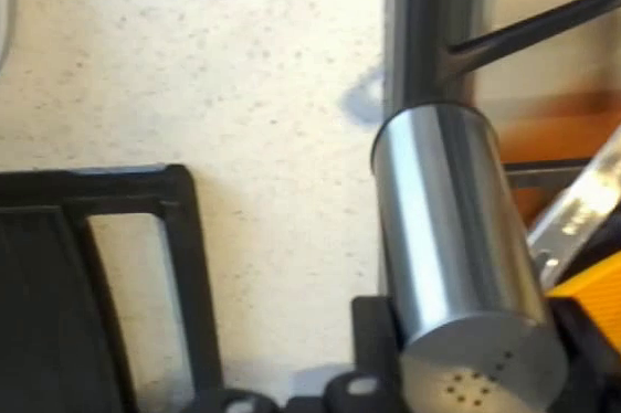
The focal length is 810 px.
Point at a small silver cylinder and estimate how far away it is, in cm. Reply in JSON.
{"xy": [444, 224], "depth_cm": 16.2}
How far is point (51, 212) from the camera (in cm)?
42.7
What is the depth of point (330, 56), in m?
0.398
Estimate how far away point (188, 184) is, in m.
0.427
